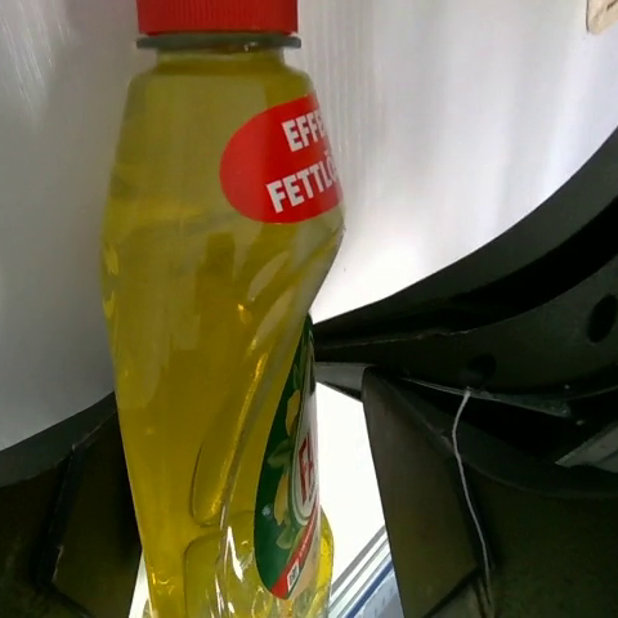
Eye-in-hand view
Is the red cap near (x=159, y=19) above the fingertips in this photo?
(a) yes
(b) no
a
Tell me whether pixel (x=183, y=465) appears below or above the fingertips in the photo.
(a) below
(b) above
a
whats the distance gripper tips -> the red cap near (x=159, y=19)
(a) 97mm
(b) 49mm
a
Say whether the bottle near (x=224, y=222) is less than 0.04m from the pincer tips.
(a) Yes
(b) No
b
